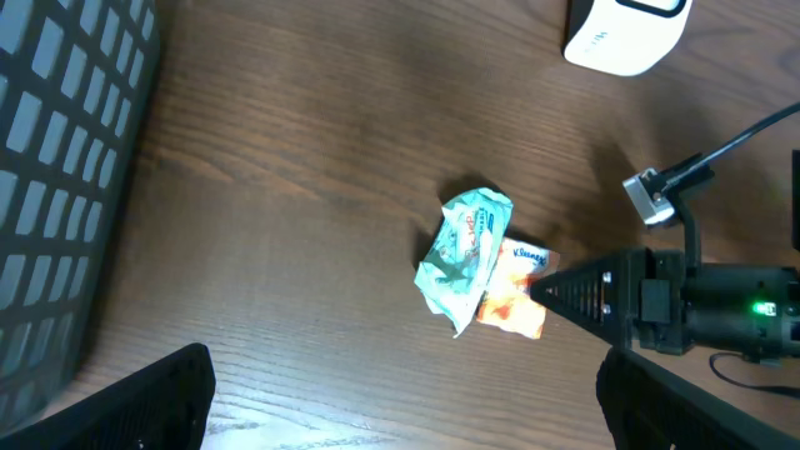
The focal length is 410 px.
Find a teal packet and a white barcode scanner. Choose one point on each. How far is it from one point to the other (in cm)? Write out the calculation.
Teal packet: pixel (454, 273), depth: about 31.7 cm
White barcode scanner: pixel (623, 31), depth: about 35.4 cm
Gap across the image: about 25.9 cm
Depth gap = 35.4 - 31.7 = 3.7 cm
Total distance = sqrt(gap across the image^2 + depth gap^2) = sqrt(25.9^2 + 3.7^2) = 26.2 cm
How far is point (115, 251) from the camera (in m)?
0.313
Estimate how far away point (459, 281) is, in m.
0.315
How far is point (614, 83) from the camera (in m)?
0.412
